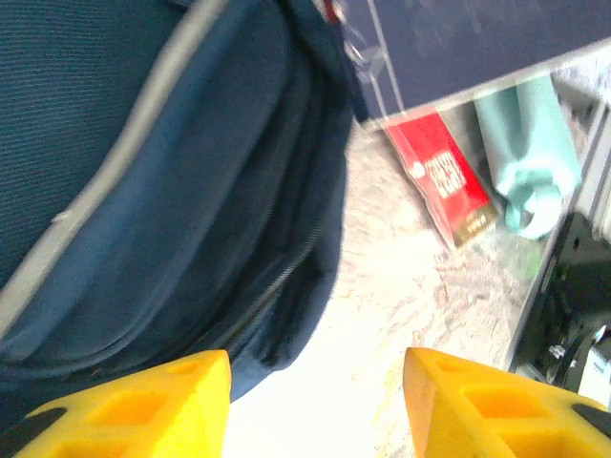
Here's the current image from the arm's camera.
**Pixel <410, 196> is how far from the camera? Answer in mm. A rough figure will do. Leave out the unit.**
325

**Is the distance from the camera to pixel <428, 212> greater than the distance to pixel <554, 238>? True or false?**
false

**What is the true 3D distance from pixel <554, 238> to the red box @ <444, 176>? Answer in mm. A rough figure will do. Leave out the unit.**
157

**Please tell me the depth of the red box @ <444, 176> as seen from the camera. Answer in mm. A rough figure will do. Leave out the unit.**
336

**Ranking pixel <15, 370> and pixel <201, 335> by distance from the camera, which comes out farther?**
pixel <201, 335>

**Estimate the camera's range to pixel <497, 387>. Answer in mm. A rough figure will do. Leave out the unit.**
70

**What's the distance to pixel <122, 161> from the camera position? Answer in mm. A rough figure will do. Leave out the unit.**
171

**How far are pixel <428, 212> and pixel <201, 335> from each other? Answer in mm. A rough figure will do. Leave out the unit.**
222

